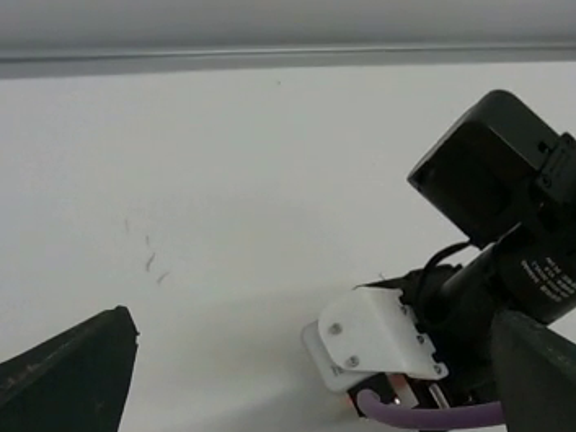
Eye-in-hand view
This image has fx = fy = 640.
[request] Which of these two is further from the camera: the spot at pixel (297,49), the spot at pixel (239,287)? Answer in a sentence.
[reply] Of the spot at pixel (297,49) and the spot at pixel (239,287), the one with the larger depth is the spot at pixel (297,49).
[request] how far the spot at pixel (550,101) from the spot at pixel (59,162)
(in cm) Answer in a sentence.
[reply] The Euclidean distance from the spot at pixel (550,101) to the spot at pixel (59,162) measures 54.7 centimeters.
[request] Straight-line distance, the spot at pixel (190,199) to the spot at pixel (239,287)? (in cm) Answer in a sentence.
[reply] The direct distance between the spot at pixel (190,199) and the spot at pixel (239,287) works out to 9.5 centimeters.
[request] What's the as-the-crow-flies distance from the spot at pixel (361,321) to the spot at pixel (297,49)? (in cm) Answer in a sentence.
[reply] The spot at pixel (361,321) and the spot at pixel (297,49) sit about 47.4 centimeters from each other.
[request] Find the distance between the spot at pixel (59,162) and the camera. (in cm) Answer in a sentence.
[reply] From where the picture was taken, the spot at pixel (59,162) is about 56.0 centimeters away.
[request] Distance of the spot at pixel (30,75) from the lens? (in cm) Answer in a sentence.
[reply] The spot at pixel (30,75) is at a depth of 62.7 centimeters.
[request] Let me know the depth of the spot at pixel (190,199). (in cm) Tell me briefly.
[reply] The spot at pixel (190,199) sits 55.8 centimeters from the camera.
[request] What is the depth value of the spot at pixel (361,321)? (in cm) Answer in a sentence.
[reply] In camera coordinates, the spot at pixel (361,321) has a depth of 33.4 centimeters.
